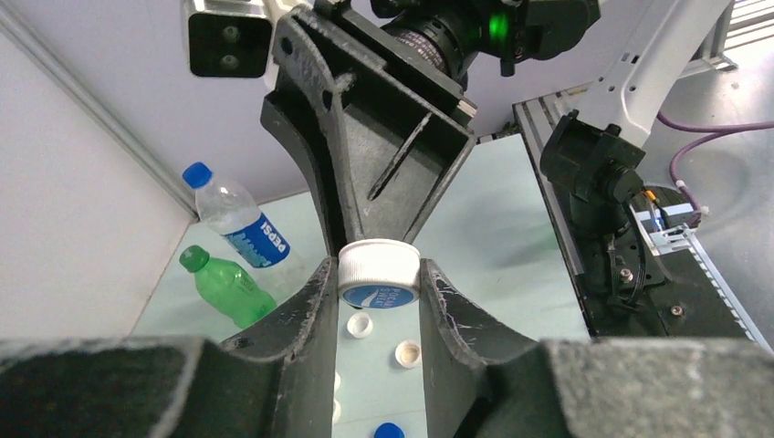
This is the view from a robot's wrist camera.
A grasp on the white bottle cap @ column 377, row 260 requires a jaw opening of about 2.6 centimeters.
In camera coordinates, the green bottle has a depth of 50.0 centimeters.
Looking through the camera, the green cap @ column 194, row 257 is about 47.5 centimeters away.
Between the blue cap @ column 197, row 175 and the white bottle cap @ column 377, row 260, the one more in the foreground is the white bottle cap.
